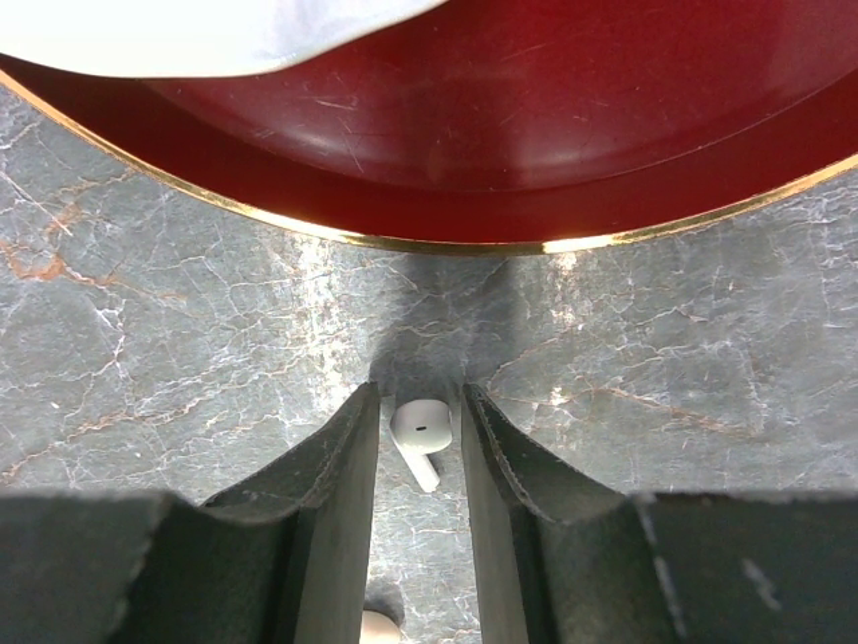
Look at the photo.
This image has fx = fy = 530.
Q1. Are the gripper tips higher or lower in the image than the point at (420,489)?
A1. Higher

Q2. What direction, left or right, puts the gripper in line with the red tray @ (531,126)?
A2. Right

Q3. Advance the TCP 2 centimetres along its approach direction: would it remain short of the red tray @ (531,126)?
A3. Yes

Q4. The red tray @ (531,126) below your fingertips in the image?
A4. No

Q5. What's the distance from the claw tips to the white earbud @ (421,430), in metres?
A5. ~0.010 metres

